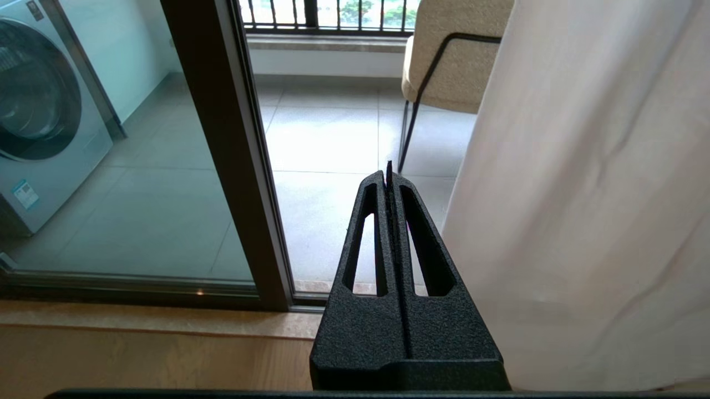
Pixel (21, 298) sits 1.2 m from the camera.
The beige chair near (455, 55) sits 1.3 m from the camera.
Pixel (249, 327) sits 1.2 m from the camera.
